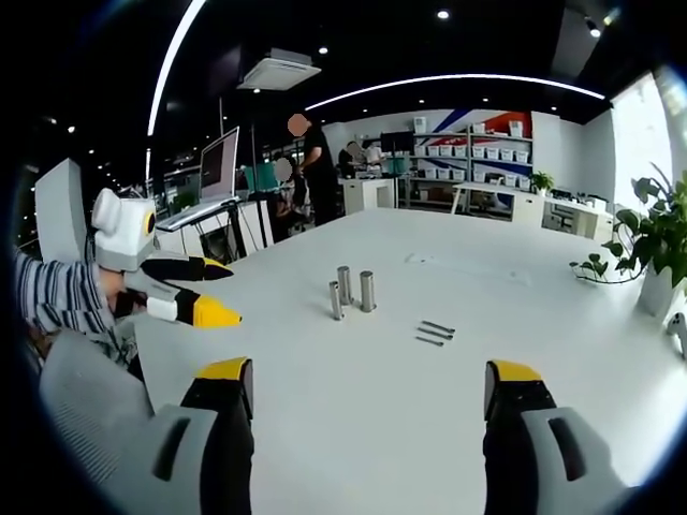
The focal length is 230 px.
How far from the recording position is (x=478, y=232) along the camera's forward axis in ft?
2.418

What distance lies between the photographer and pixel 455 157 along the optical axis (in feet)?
15.140

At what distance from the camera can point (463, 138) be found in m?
4.433

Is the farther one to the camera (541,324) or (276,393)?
(541,324)

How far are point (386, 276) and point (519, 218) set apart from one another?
8.875 ft

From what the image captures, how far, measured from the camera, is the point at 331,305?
0.388 metres

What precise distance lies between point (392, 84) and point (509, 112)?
2919 millimetres

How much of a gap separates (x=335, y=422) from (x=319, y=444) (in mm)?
31

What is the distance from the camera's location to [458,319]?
324 millimetres

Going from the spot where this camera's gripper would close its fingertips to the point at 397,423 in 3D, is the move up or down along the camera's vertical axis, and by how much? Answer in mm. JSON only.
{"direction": "down", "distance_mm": 96}

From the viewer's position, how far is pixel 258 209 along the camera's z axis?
1862 mm

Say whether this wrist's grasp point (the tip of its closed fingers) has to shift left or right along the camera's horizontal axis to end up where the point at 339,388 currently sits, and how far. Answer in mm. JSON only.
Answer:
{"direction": "left", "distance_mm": 24}

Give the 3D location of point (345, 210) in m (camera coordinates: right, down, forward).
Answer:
(-0.225, -0.922, 3.933)

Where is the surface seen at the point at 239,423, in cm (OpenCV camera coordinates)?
(-6.2, 8.5, 8.6)

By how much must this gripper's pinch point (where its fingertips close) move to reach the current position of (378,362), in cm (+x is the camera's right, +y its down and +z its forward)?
(2.1, 6.1, 13.7)

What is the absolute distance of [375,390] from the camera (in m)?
0.223

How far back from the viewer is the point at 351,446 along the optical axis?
0.159 metres

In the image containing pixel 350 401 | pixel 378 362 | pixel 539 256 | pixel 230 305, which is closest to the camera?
pixel 350 401

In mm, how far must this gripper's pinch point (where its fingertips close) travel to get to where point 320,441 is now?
122

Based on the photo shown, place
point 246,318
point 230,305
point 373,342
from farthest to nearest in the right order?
point 230,305, point 246,318, point 373,342

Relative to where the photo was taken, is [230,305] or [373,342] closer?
[373,342]

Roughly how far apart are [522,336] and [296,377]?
0.321 meters

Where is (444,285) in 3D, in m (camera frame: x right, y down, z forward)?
(0.169, 0.044, 0.418)

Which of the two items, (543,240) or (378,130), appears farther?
(378,130)

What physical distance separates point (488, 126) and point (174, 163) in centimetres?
752.7

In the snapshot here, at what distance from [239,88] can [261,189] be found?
2745 mm

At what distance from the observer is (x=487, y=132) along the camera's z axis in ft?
13.169
